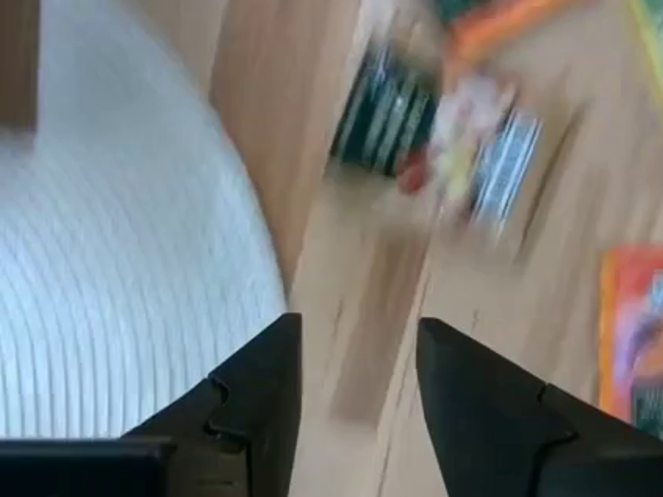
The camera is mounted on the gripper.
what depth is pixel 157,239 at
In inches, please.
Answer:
Looks like 7.0 inches.
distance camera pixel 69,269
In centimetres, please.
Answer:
It's about 17.7 centimetres away.
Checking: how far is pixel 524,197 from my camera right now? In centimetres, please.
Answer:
Looks like 18.0 centimetres.
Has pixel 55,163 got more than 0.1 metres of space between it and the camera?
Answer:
yes
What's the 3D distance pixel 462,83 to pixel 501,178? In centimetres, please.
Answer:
Around 3.6 centimetres, point to point.
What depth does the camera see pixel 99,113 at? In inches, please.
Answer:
Depth: 6.7 inches.
